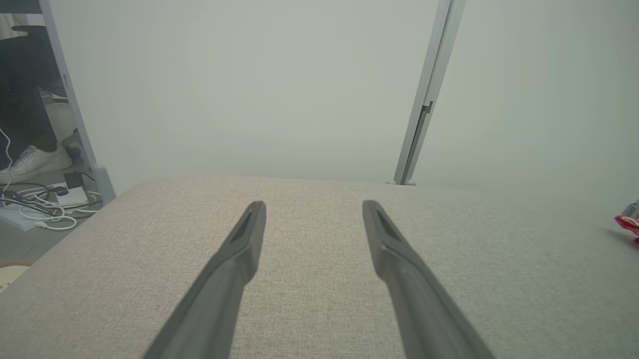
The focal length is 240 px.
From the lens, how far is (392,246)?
7.9cm

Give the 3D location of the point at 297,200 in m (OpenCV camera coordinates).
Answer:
(-0.042, 0.020, 0.419)

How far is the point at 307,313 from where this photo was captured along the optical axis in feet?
0.77

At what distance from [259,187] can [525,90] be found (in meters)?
0.84

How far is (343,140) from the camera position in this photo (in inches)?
30.54

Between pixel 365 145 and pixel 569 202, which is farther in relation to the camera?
pixel 365 145

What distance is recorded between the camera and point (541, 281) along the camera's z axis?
0.30 metres

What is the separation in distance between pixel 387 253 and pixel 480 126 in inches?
34.82

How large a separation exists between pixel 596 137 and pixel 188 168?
1402 millimetres

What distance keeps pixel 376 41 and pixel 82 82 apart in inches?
32.42

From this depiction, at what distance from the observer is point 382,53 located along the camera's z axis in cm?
66.1

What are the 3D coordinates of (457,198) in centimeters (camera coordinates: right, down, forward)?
(26.9, 2.0, 48.5)

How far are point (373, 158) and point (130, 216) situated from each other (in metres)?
0.66

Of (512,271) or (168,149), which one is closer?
(512,271)

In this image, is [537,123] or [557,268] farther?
[537,123]

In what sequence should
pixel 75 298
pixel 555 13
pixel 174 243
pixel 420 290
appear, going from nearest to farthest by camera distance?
pixel 420 290 → pixel 75 298 → pixel 174 243 → pixel 555 13

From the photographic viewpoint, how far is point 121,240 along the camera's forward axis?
30.8cm

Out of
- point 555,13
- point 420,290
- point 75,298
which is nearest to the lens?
point 420,290

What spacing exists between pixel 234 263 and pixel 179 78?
76.9 cm

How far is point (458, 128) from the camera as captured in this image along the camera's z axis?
0.78 meters

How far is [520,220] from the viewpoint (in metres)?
0.43

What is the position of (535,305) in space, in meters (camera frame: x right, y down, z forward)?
(0.241, 0.133, 0.265)

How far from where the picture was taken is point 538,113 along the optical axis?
0.76 m
